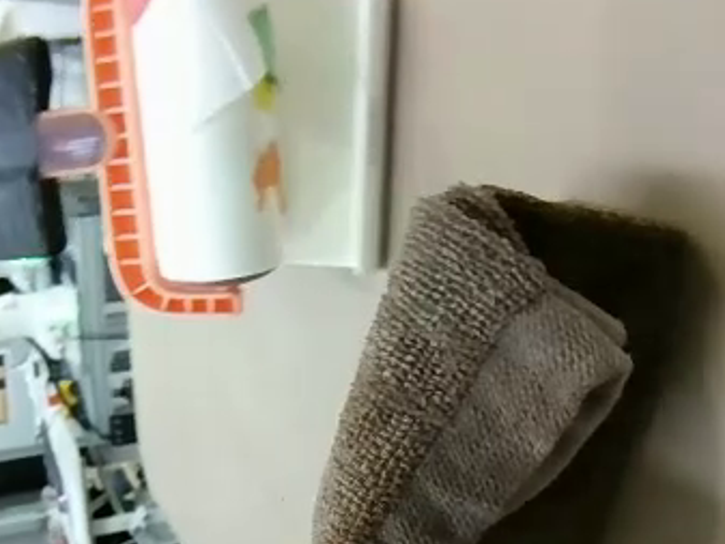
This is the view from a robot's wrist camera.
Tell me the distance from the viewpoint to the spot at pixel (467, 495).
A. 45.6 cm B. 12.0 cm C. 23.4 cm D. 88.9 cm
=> B
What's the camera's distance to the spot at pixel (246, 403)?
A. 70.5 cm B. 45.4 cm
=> B
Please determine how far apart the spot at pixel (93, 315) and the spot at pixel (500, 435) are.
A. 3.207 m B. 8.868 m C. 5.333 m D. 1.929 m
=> D
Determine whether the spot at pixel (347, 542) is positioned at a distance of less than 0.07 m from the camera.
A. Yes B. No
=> B
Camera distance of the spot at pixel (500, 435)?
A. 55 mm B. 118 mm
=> B
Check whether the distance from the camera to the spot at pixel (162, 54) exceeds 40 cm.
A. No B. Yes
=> A
